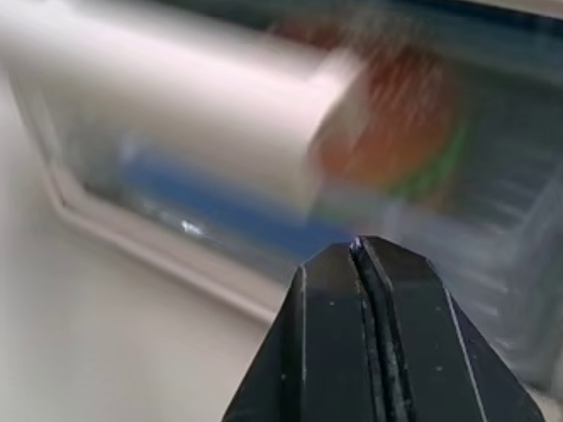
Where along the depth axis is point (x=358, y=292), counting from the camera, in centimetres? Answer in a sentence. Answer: Point (x=358, y=292) appears at a camera distance of 7.6 centimetres.
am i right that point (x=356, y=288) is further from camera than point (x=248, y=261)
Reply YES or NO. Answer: NO
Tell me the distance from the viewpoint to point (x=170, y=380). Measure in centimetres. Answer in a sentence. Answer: From the lens, point (x=170, y=380) is about 28.8 centimetres away.
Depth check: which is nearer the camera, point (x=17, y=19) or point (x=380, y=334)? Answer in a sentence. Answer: Between point (x=380, y=334) and point (x=17, y=19), the nearer to the camera turns out to be point (x=380, y=334).
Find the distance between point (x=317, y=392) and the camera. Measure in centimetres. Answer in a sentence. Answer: The estimated depth of point (x=317, y=392) from the camera is 6.3 centimetres.
